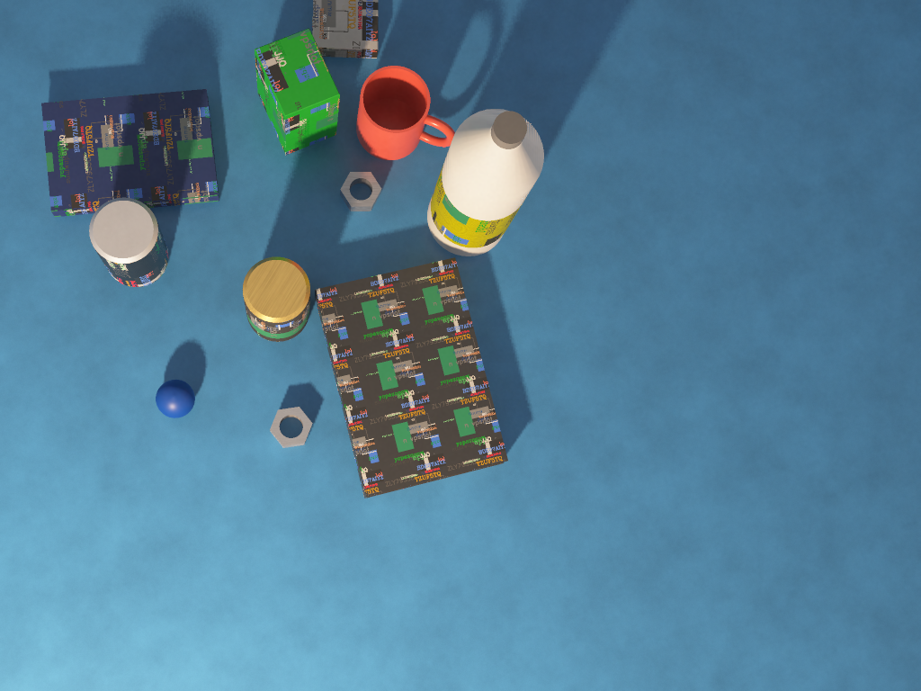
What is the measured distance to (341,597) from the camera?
143.3 cm

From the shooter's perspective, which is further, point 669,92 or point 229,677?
point 669,92

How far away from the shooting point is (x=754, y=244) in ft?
5.080

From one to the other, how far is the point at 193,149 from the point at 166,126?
0.125ft

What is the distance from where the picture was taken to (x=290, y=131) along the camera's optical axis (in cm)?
142.9

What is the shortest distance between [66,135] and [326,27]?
0.300 meters

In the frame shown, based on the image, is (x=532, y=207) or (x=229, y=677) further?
(x=532, y=207)

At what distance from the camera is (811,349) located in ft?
5.041

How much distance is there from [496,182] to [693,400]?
0.394 meters

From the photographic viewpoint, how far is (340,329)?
56.81 inches

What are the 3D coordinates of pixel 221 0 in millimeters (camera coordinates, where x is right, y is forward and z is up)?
(-263, 1522, 379)

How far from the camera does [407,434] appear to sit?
143.3 cm

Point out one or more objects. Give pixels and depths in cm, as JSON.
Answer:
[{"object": "box", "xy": [297, 91], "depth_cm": 137.9}, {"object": "ball", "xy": [175, 399], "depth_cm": 140.7}]

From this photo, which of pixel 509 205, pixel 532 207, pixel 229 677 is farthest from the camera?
pixel 532 207

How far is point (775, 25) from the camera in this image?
1595 millimetres

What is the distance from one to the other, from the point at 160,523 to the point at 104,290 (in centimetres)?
25.2

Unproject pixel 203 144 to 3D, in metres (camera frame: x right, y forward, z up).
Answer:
(-0.273, 1.470, 0.214)

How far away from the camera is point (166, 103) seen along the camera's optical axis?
4.832 feet
